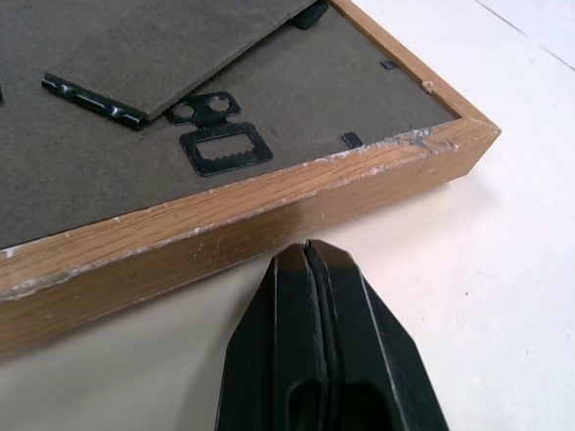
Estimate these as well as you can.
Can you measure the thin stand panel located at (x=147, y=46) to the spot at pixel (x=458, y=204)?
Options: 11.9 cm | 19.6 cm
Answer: 11.9 cm
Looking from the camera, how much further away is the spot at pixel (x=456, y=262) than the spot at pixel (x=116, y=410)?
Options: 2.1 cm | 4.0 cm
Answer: 4.0 cm
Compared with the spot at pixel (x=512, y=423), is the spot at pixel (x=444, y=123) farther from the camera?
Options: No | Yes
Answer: Yes
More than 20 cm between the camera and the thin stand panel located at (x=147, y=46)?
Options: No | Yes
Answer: No
